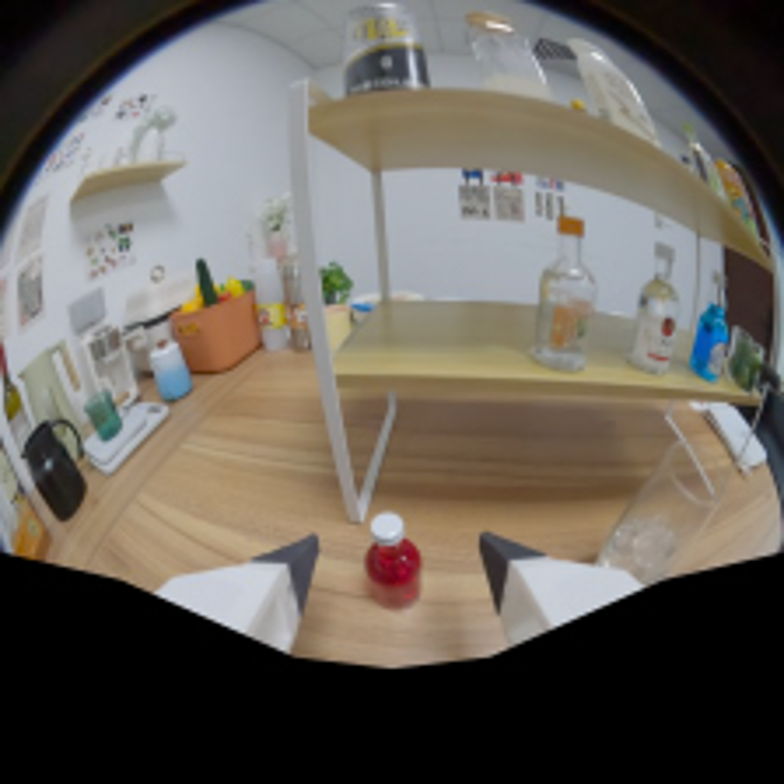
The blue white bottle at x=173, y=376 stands 10.8cm high.
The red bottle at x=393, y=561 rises 9.9cm from the table.
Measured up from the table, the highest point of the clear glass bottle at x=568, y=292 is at 24.9cm.
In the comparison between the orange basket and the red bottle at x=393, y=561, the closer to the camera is the red bottle.
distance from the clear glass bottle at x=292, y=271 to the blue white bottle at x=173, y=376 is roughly 32.5cm
